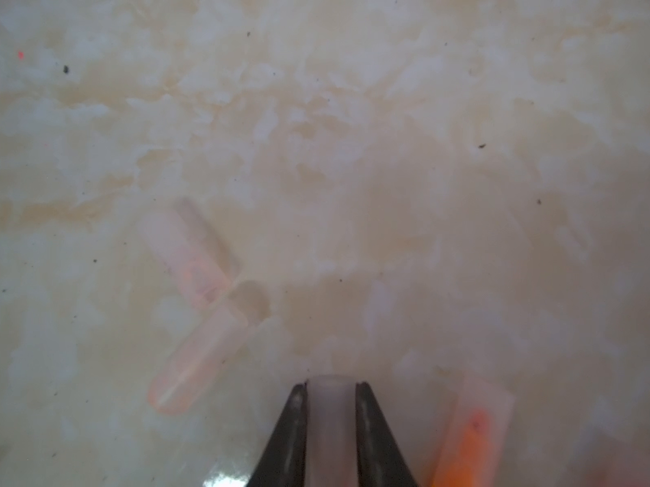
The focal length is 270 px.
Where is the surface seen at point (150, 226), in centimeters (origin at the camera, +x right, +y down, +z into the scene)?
(-7.0, -0.6, 11.2)

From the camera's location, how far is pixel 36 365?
0.347ft

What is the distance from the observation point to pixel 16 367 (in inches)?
4.17

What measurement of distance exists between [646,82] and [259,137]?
16.2 cm

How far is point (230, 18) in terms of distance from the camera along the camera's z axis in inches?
4.94

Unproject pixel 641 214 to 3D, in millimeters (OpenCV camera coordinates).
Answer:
(122, -10, 103)

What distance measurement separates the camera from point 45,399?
4.07 inches

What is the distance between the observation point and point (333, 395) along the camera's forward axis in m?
0.098

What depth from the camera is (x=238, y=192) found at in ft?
0.368

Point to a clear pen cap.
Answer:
[330,421]

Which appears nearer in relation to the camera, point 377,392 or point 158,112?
point 377,392

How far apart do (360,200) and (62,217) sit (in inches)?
4.81

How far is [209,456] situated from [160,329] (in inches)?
1.83

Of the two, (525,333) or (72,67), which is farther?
(72,67)

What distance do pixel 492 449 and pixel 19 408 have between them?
169 millimetres

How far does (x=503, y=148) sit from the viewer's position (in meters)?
0.109

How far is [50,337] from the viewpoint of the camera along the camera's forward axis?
0.107 m
